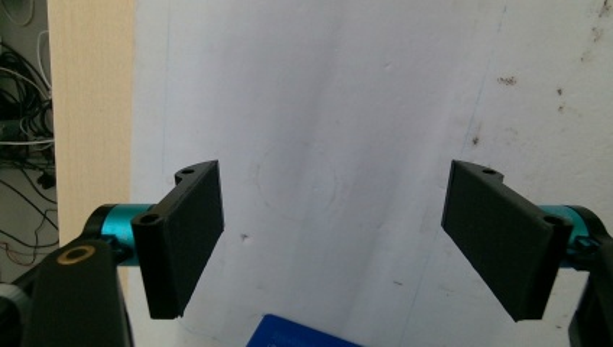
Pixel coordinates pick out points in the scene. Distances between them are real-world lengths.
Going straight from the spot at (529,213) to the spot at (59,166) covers 290mm.
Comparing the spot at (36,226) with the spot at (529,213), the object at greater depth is the spot at (36,226).
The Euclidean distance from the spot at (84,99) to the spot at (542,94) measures 271mm.
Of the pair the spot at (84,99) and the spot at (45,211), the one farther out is the spot at (45,211).
